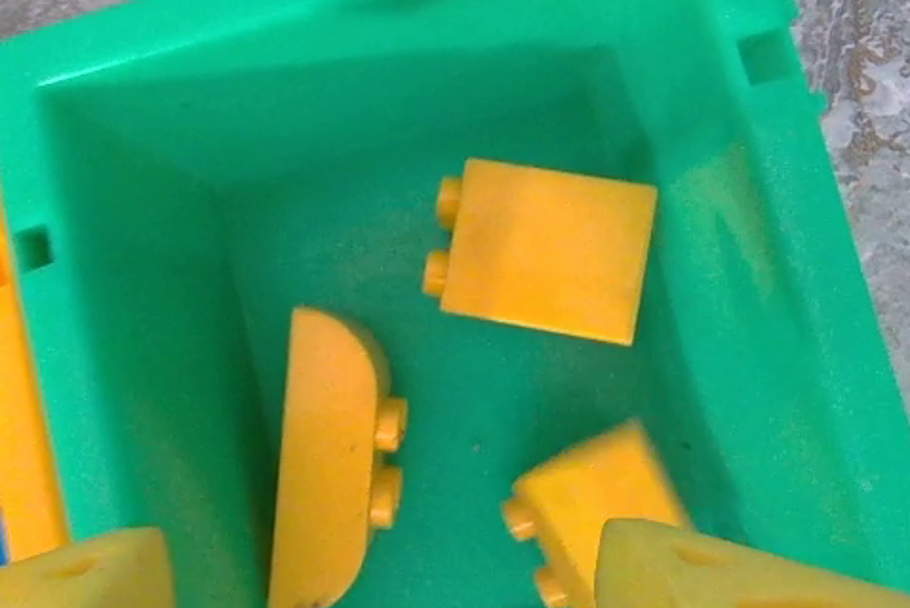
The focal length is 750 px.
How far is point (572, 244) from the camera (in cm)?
14.7
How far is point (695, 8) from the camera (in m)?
0.108
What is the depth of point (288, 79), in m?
0.132
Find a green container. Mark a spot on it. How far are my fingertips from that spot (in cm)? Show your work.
Where the fingertips would meet: pixel (384, 560), depth: about 9.3 cm
Green container: pixel (227, 149), depth: about 15.9 cm
Forward = object depth - fingertip depth = 15.9 - 9.3 = 6.6 cm
Right of the fingertips: about -3.3 cm
Down from the fingertips: about -6.3 cm
Straight-line distance = sqrt(forward^2 + right^2 + down^2) = sqrt(6.6^2 + (-3.3)^2 + (-6.3)^2) = 9.7 cm
